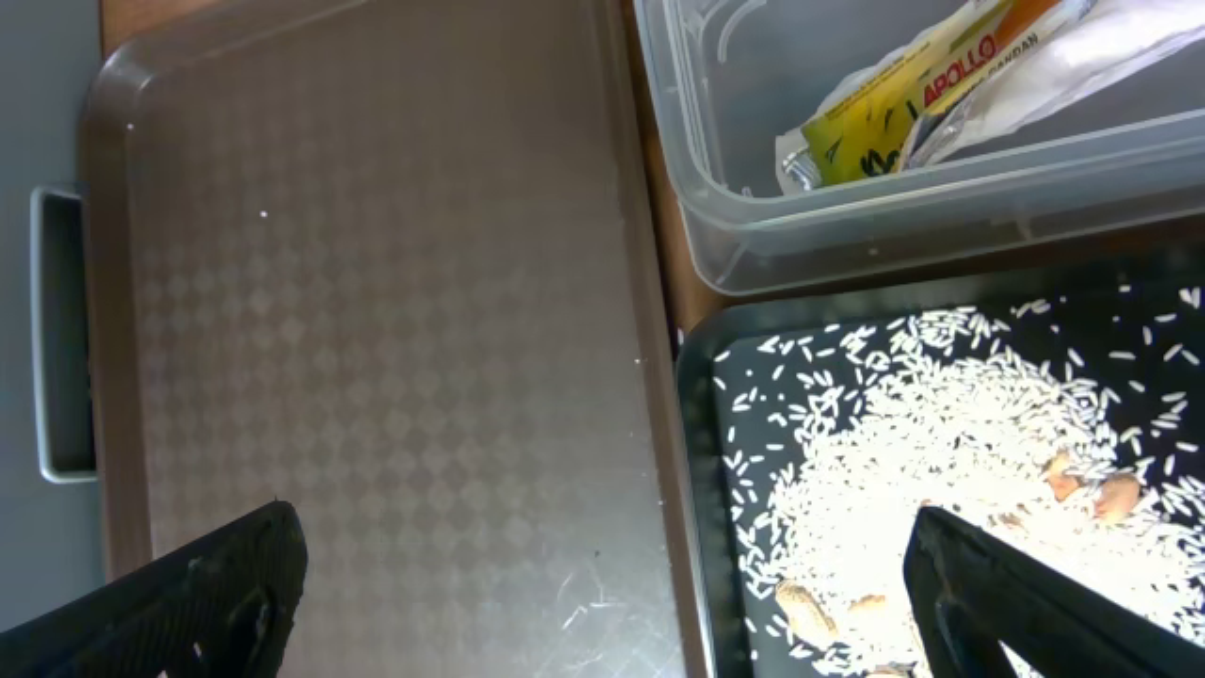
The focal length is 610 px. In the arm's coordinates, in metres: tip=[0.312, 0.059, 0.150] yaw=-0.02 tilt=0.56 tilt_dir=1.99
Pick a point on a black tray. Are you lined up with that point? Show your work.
Black tray: at (1160, 272)
Where the gripper would land: (698, 453)
Gap right in the image ≈ 0.159 m
Gap up in the image ≈ 0.067 m
Image right, in the arm's axes = (cos(yaw), sin(yaw)) = (cos(-0.02), sin(-0.02)) = (1.000, -0.020)
Image up, in the arm's axes = (-sin(yaw), cos(yaw)) = (0.020, 1.000)
Move = gap right * image right + gap up * image up = 0.159 * (1.000, -0.020) + 0.067 * (0.020, 1.000) = (0.160, 0.064) m
Target = tip + move = (0.312, 0.059) + (0.160, 0.064) = (0.472, 0.123) m
Length of the move = sqrt(0.160^2 + 0.064^2) = 0.172 m
Lined up (within 0.02 m)? 0.172 >= 0.02, so no
